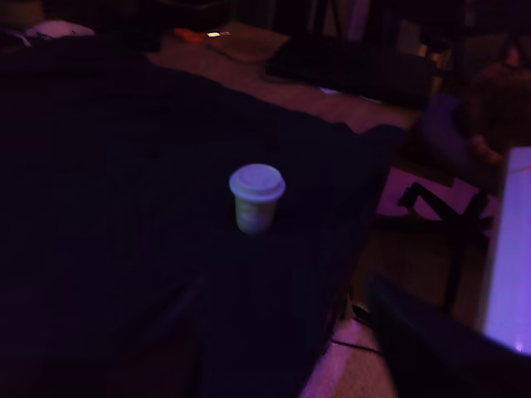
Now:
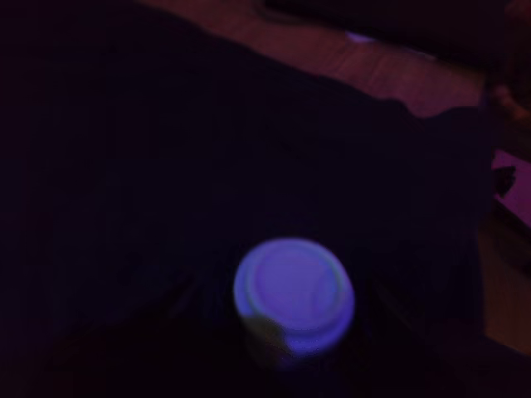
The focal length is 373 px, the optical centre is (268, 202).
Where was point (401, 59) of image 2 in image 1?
[356, 102]
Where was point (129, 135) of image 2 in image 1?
[179, 138]
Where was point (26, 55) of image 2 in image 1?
[119, 99]
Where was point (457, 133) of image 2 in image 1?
[376, 138]
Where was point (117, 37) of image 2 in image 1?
[171, 90]
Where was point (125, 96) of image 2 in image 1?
[176, 120]
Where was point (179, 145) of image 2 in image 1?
[207, 143]
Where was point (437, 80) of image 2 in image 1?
[379, 114]
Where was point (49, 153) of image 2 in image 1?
[136, 145]
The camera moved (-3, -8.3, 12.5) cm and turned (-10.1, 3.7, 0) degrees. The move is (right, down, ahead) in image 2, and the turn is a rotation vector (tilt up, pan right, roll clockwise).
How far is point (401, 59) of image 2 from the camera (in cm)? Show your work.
In image 1: (356, 102)
Lens distortion: small
Without the rotation = (356, 102) rotated by (10.1, -3.7, 0) degrees = (336, 29)
Disparity in x = 336 - 401 = -65 px
Pixels from centre = 336 - 268 = 68 px
Depth = (focal length * move right - pixels from centre * move ahead) / disparity = (373 * (-3) - 68 * 12.5) / (-65) = (-1119 - 850) / (-65) = -1969 / (-65) = 30.3 cm
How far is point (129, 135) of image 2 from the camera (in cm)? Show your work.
In image 1: (179, 138)
Lens distortion: small
Without the rotation = (179, 138) rotated by (10.1, -3.7, 0) degrees = (148, 66)
Disparity in y = 66 - 135 = -69 px
Pixels from centre = 66 - 202 = -136 px
Depth = (focal length * move down - pixels from centre * move ahead) / disparity = (373 * (-8.3) - (-136) * 12.5) / (-69) = (-3095.9 - (-1700)) / (-69) = -1395.9 / (-69) = 20.2 cm
